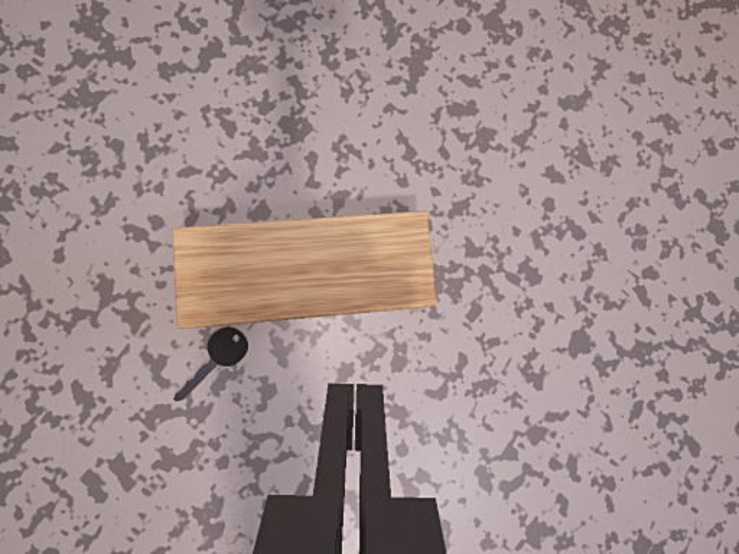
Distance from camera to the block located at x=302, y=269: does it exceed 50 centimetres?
No
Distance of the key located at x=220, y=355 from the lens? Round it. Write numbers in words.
Twenty-six centimetres
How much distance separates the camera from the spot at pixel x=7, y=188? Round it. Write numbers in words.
Twenty-seven centimetres
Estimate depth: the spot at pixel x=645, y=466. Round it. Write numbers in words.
Twenty-eight centimetres
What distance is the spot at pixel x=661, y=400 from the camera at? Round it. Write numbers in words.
Twenty-nine centimetres
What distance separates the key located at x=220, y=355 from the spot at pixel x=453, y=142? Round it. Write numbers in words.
Twenty centimetres
